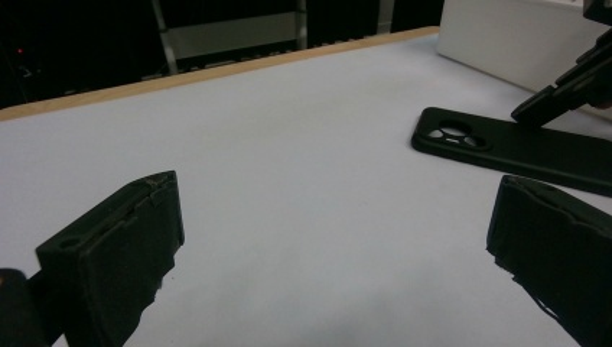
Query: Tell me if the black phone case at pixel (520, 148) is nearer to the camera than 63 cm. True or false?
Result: true
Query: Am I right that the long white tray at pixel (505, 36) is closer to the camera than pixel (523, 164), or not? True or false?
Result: false
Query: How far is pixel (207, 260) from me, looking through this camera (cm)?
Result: Approximately 18.8 cm.
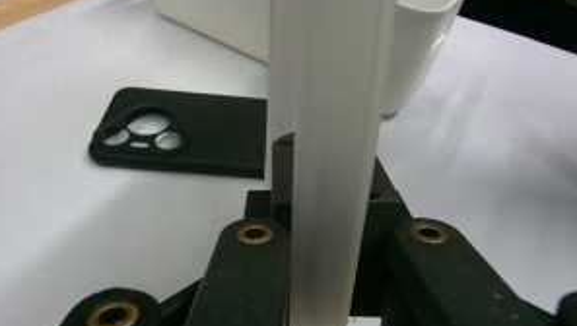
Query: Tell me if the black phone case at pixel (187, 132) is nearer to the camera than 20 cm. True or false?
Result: false
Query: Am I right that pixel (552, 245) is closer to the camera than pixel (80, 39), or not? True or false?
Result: true
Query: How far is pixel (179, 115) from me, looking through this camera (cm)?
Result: Approximately 29.7 cm.
